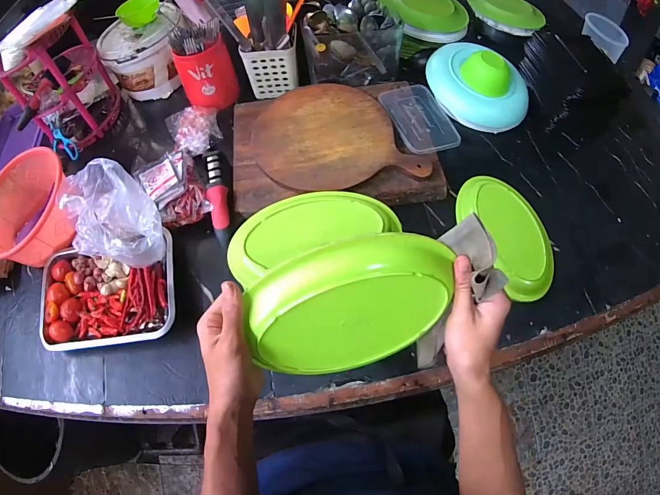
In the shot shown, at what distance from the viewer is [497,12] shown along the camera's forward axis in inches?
30.25

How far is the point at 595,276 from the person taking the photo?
575 millimetres

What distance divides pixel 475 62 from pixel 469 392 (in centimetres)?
61.5

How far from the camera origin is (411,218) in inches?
25.09

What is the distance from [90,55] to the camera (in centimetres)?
64.8

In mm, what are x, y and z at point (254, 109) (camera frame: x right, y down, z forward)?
(-149, -276, 698)

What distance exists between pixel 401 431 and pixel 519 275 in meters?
0.313

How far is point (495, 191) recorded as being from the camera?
61.2 cm

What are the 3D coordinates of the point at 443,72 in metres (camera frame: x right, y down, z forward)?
(0.244, -0.361, 0.692)

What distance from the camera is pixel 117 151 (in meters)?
0.744

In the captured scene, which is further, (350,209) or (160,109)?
(160,109)

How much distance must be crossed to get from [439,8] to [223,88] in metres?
0.550

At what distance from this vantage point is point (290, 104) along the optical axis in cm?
68.9

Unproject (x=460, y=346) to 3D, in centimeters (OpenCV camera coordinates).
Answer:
(13.2, 10.1, 35.0)

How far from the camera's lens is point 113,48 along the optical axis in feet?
2.138

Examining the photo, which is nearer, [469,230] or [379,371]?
[469,230]

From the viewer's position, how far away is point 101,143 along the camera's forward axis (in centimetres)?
74.8

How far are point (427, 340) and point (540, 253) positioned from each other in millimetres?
311

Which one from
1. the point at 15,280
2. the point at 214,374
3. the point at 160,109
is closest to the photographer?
the point at 214,374

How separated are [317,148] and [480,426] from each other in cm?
50.9

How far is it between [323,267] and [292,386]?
27.2 cm

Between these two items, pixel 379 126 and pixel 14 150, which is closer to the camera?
pixel 379 126

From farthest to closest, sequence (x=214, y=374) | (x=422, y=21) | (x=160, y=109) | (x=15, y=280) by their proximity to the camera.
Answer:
(x=160, y=109)
(x=422, y=21)
(x=15, y=280)
(x=214, y=374)
